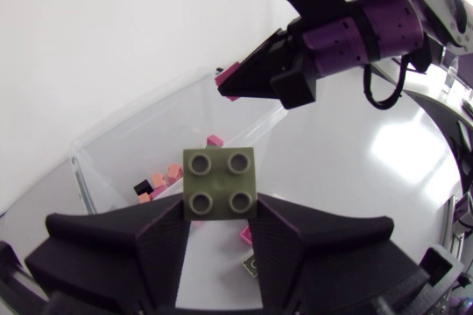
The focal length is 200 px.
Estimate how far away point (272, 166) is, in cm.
39.7
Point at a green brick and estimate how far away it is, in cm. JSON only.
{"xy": [220, 183], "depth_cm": 7.8}
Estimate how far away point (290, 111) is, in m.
0.516
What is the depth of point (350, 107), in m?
0.514
